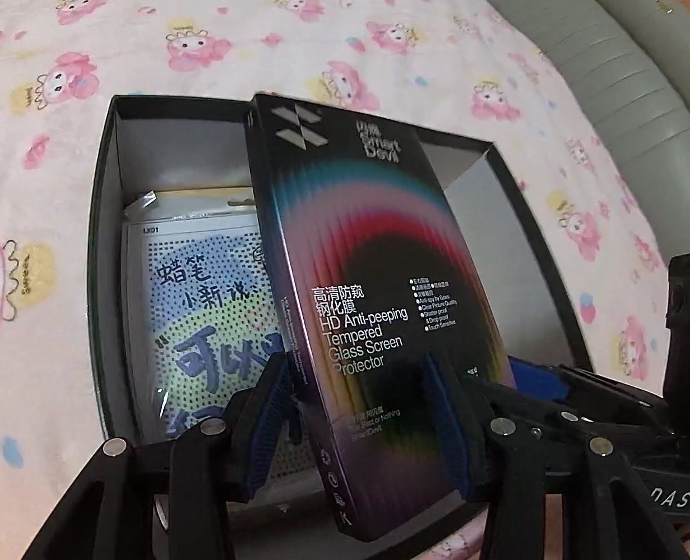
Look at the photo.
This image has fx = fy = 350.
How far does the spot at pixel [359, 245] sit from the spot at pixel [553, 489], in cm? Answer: Estimated: 10.2 centimeters.
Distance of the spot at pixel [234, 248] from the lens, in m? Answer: Looks like 0.197 meters.
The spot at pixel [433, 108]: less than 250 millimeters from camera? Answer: No.
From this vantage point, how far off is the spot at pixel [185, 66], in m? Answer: About 0.268 meters from the camera.
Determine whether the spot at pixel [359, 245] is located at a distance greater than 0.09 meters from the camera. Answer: Yes.
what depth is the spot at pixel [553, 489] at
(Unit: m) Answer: It's about 0.060 meters away.
